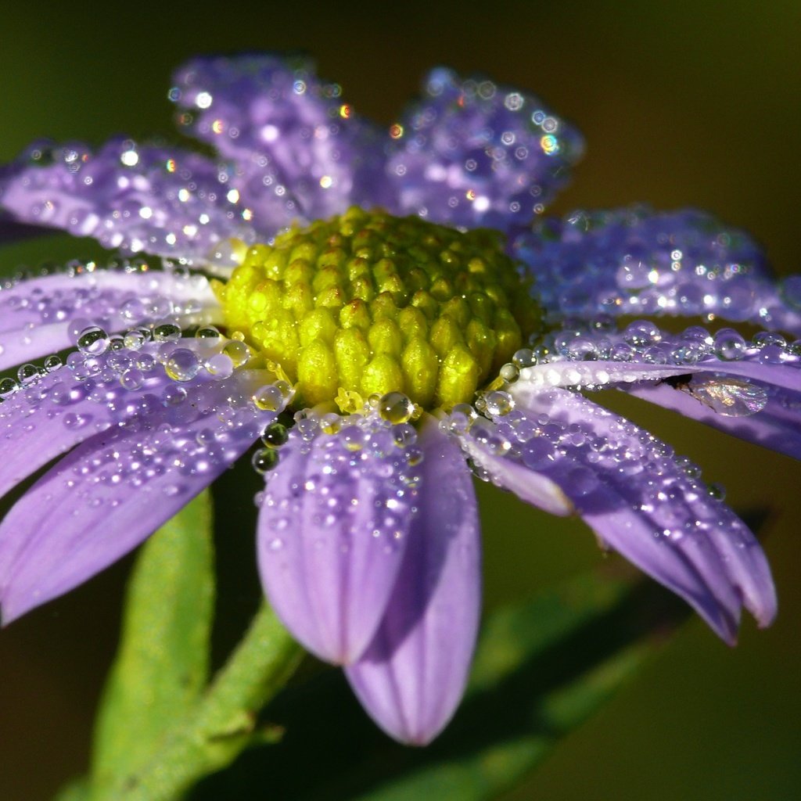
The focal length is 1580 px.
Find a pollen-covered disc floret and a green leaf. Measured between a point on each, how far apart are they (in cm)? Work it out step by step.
Pollen-covered disc floret: at (382, 309), depth: about 5.9 cm
Green leaf: at (159, 644), depth: about 6.1 cm
Difference in the image plane: about 1.6 cm
Depth difference = 6.1 - 5.9 = 0.2 cm
Distance = sqrt(difference in the image plane^2 + depth difference^2) = sqrt(1.6^2 + 0.2^2) = 1.6 cm
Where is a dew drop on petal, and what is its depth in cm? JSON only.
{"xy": [730, 396], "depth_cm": 5.4}
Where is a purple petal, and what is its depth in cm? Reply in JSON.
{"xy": [427, 607], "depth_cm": 4.7}
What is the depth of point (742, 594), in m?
0.049
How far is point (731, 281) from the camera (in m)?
0.068
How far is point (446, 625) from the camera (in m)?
0.046
